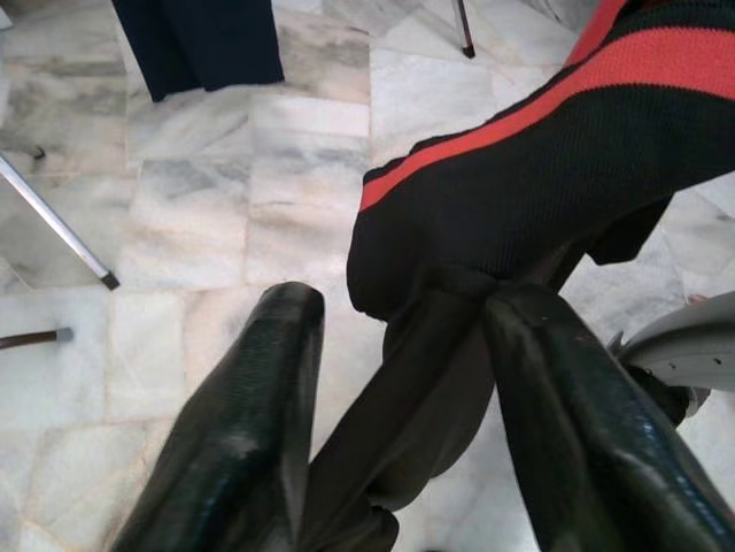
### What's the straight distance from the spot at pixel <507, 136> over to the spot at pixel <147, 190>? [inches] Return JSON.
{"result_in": 43.6}

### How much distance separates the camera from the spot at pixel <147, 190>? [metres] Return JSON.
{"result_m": 1.061}

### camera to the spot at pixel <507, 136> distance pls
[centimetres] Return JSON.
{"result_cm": 11.2}

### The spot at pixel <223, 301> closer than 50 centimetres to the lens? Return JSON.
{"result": false}

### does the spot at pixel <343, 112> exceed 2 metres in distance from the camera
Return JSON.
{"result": false}

